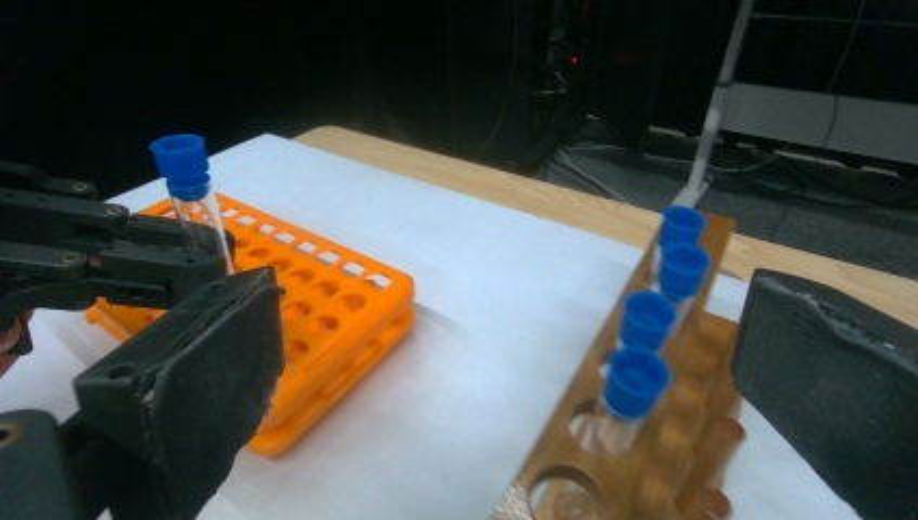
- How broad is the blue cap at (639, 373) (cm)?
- 1.5 centimeters
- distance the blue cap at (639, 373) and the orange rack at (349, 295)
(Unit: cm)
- 18.7 centimeters
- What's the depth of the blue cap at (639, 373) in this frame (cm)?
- 13.6 centimeters
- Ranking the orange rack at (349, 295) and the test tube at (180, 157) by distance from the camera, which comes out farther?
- The orange rack
